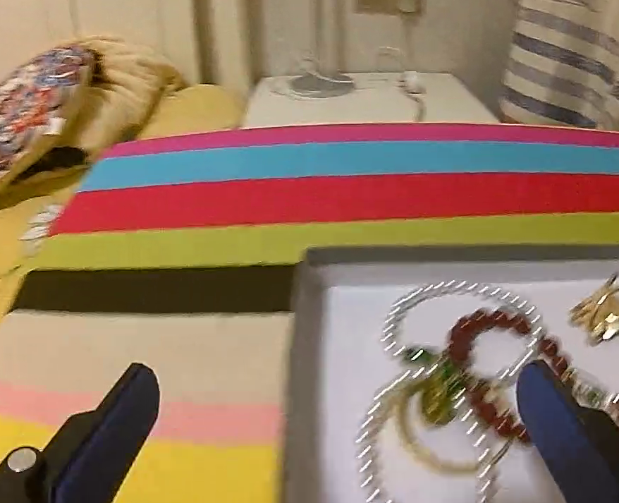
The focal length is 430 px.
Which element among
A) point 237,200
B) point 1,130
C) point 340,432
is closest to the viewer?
point 340,432

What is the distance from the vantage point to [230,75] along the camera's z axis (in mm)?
1006

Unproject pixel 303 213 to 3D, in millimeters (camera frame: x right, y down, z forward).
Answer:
(-5, -29, 334)

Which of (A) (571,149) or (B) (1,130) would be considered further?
(B) (1,130)

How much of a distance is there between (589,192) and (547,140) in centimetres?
10.8

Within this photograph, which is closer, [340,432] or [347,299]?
[340,432]

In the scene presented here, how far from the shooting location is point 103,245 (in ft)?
1.035

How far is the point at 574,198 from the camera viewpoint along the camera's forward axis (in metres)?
0.338

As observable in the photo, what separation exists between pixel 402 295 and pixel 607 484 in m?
0.201

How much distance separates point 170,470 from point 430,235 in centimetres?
23.0

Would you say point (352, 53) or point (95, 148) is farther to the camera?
point (352, 53)

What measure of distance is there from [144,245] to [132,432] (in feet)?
0.802

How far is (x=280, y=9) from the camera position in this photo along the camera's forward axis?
3.106ft

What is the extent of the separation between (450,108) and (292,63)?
430 mm

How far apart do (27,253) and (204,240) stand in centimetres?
44.6

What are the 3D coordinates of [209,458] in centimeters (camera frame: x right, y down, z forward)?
(-4.9, 9.9, 18.7)

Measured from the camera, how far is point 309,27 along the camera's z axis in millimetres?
978

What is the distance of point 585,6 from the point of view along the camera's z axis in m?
0.614

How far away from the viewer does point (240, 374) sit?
225mm

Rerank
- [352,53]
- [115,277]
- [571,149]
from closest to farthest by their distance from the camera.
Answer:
[115,277] → [571,149] → [352,53]

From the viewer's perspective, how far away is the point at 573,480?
0.069 metres

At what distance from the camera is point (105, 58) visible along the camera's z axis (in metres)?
0.841

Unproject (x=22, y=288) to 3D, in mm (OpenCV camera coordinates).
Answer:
(-221, 29, 281)
